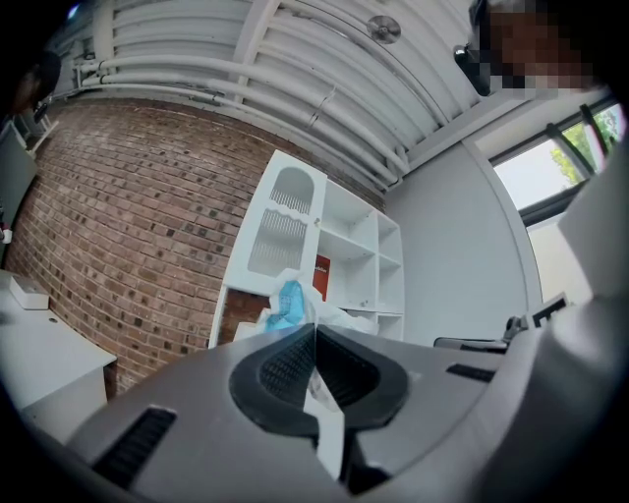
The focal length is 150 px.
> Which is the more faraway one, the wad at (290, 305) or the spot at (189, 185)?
The spot at (189, 185)
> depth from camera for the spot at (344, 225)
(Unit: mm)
1100 mm
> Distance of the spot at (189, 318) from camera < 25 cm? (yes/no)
No
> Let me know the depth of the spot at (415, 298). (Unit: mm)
1116 mm
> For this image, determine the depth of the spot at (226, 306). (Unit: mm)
651 mm
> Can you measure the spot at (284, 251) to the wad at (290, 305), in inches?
16.9 in
